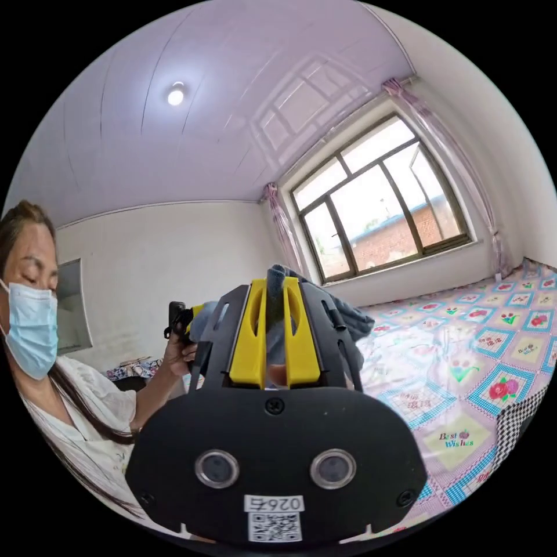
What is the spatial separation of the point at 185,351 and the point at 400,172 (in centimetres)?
245.1

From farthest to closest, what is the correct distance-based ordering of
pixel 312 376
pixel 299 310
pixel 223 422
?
pixel 299 310
pixel 312 376
pixel 223 422

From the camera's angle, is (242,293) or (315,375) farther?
(242,293)

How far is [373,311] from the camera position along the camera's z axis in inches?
65.77

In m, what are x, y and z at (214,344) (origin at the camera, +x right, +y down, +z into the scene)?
(-0.031, 0.029, 0.072)

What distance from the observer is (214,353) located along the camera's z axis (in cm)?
6.9

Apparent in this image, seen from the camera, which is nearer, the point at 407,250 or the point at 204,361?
the point at 204,361

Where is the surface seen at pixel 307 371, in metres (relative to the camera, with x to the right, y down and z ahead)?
(0.012, 0.036, 0.062)

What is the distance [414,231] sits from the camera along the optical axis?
1464 mm

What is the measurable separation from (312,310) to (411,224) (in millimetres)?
2168

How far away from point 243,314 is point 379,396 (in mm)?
793

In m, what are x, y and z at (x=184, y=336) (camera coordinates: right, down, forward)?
(-0.187, 0.104, 0.285)

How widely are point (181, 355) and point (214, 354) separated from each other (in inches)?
11.57

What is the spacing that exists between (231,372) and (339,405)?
4.4 centimetres

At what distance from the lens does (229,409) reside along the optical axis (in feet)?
0.142

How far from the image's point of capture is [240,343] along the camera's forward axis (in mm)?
73

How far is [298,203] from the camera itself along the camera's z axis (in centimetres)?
282.3

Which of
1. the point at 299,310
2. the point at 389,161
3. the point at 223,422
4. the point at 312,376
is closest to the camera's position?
the point at 223,422

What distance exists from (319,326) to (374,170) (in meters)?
2.457

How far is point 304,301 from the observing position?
96 mm

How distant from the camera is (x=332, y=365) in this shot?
63 mm

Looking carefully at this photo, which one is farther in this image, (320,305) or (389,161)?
(389,161)

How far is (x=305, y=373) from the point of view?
0.061 metres
